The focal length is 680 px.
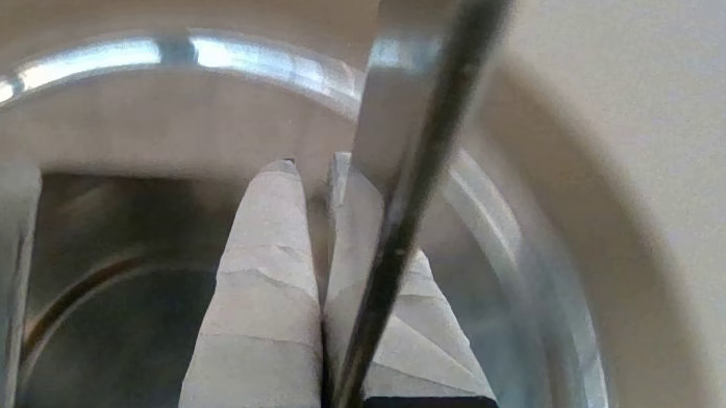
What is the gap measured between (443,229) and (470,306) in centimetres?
2.6

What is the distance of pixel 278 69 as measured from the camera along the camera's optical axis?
227mm

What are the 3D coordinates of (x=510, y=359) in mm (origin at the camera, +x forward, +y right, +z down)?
(214, 44, 47)

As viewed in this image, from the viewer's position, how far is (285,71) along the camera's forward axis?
0.227m

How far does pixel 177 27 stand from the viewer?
0.223 metres

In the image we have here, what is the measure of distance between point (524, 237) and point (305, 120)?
80mm

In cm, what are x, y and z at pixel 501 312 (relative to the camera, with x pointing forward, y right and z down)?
(21.8, 4.2, 3.4)

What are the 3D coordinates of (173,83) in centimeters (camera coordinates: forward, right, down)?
(21.9, -6.3, -4.0)

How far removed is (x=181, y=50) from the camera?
22.2cm

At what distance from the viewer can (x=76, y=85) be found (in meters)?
0.210

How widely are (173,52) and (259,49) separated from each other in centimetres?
2.9

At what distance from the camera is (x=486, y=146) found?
0.237 meters

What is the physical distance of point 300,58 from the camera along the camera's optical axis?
0.228m

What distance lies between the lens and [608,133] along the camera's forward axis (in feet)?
0.829

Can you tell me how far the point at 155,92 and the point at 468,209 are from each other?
4.30 inches

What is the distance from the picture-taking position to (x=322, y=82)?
8.99 inches

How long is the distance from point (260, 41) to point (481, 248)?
0.328 feet
